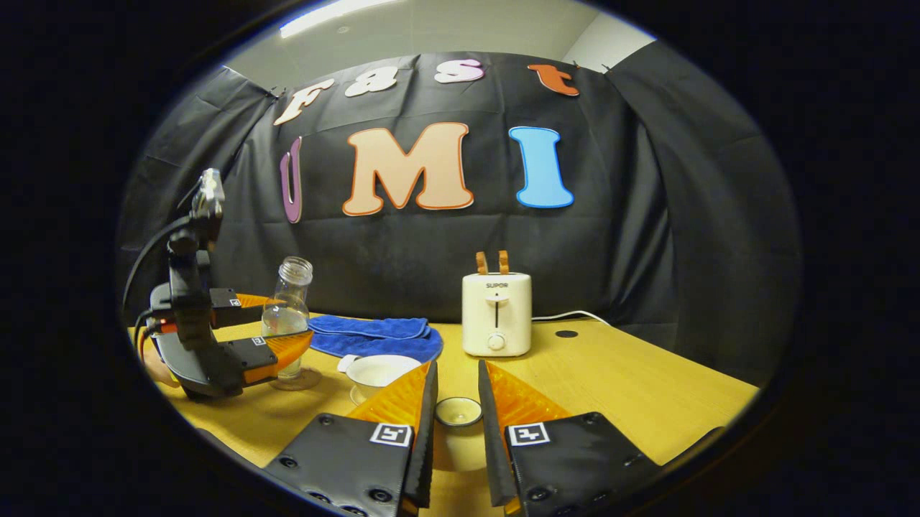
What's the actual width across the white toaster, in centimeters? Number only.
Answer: 12.7
